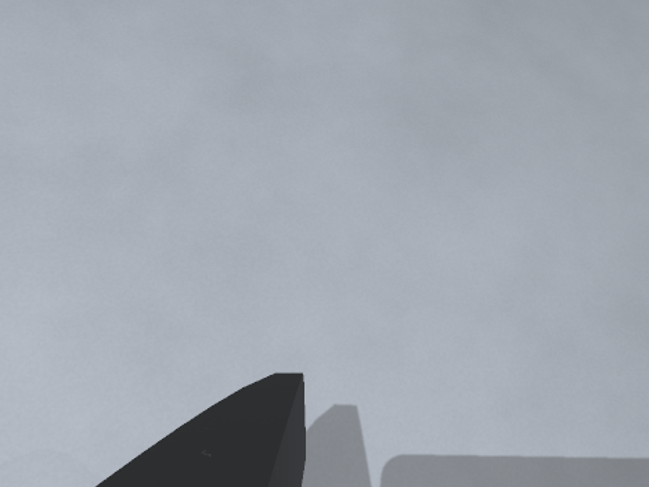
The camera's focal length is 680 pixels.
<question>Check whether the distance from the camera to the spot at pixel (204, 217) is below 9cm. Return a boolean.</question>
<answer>False</answer>
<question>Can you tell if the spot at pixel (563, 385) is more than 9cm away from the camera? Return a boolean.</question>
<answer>True</answer>
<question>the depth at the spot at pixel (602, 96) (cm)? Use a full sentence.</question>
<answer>The photo places the spot at pixel (602, 96) at a depth of 24.3cm.</answer>
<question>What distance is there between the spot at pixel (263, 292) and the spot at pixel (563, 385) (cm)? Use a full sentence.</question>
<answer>The distance from the spot at pixel (263, 292) to the spot at pixel (563, 385) is 8.5cm.</answer>
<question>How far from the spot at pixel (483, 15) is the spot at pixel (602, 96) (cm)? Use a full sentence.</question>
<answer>A straight line from the spot at pixel (602, 96) to the spot at pixel (483, 15) would be 5.4cm long.</answer>
